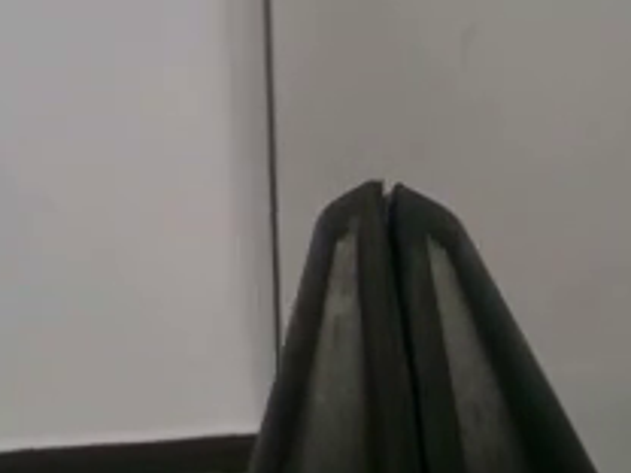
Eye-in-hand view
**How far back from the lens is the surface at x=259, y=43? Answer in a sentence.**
From where the picture was taken, the surface at x=259, y=43 is about 405 mm away.

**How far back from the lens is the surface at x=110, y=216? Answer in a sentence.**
From where the picture was taken, the surface at x=110, y=216 is about 869 mm away.

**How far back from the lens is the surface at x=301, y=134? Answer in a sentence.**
From where the picture was taken, the surface at x=301, y=134 is about 443 mm away.

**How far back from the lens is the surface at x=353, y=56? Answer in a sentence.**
From where the picture was taken, the surface at x=353, y=56 is about 420 mm away.

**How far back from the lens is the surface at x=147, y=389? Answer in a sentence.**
From where the picture was taken, the surface at x=147, y=389 is about 1039 mm away.

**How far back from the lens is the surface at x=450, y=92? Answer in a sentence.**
From where the picture was taken, the surface at x=450, y=92 is about 442 mm away.

